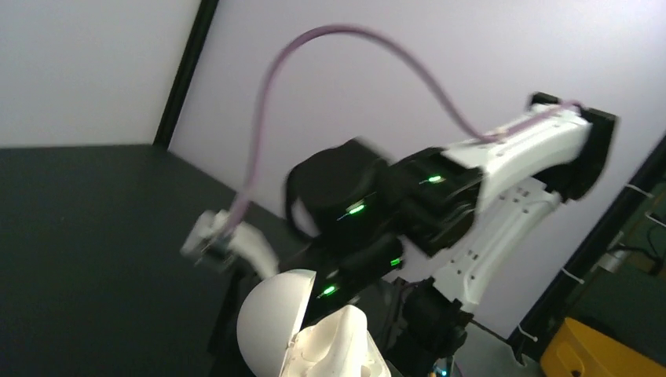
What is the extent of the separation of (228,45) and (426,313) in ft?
2.480

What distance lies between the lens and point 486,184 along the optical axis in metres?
0.298

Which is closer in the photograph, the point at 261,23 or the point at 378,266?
the point at 378,266

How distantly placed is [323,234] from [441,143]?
571 millimetres

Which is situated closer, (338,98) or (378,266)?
(378,266)

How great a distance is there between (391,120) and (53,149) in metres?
0.674

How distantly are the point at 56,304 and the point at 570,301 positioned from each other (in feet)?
2.842

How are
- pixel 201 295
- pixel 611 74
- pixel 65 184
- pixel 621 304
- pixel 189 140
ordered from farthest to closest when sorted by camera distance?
1. pixel 621 304
2. pixel 189 140
3. pixel 611 74
4. pixel 65 184
5. pixel 201 295

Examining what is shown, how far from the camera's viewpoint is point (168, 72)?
0.838m

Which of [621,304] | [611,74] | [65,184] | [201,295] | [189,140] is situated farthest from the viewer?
[621,304]

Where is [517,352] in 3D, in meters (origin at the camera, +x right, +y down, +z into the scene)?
(0.394, 0.348, 0.732)

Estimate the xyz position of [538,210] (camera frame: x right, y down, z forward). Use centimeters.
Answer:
(25.2, 2.4, 42.2)

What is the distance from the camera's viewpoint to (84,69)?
25.56 inches

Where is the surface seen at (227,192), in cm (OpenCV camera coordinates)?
(-26.0, 0.4, 81.8)

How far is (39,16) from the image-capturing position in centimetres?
54.6

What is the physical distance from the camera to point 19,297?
1.149ft

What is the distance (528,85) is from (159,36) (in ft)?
2.626

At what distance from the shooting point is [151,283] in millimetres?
450

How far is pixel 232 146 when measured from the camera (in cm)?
87.4

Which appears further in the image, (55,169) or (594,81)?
(594,81)

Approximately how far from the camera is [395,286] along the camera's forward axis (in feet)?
2.540

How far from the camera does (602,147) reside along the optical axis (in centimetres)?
38.0

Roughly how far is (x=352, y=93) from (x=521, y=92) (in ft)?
1.157
